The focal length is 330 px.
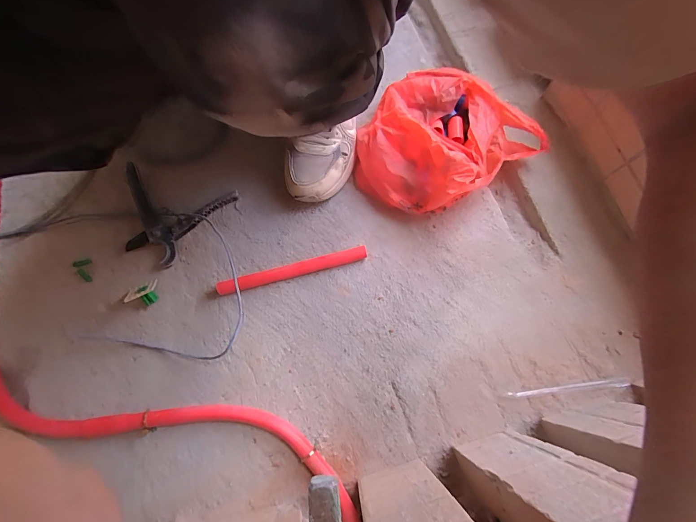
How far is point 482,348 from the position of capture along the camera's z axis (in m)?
0.491

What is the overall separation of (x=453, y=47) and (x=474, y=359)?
0.604m

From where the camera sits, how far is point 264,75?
158 mm

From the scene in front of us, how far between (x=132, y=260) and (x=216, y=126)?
284 mm

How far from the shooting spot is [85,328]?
1.592 ft

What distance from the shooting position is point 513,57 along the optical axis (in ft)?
2.069

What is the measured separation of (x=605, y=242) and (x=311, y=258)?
0.481m

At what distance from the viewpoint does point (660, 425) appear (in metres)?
0.121

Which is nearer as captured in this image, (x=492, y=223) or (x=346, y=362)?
(x=346, y=362)

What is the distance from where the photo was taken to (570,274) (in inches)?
20.82

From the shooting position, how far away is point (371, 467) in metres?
0.433

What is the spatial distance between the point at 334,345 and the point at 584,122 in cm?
55.5

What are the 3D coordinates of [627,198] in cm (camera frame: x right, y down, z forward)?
(42.9, -9.6, 50.2)

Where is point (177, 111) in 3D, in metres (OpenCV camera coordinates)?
(-0.312, -0.273, 0.595)

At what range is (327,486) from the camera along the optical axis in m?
0.240

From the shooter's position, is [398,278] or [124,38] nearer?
[124,38]

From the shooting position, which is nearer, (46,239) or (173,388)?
(173,388)

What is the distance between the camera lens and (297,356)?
18.94 inches

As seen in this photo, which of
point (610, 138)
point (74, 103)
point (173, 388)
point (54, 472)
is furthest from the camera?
point (610, 138)

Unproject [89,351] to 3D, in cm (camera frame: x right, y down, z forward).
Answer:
(-37.8, 13.2, 47.6)

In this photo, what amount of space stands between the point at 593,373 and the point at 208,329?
1.898 ft

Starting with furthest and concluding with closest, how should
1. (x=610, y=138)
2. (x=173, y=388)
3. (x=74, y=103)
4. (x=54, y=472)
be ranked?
(x=610, y=138) > (x=173, y=388) > (x=74, y=103) > (x=54, y=472)

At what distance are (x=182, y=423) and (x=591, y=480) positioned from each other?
466 millimetres
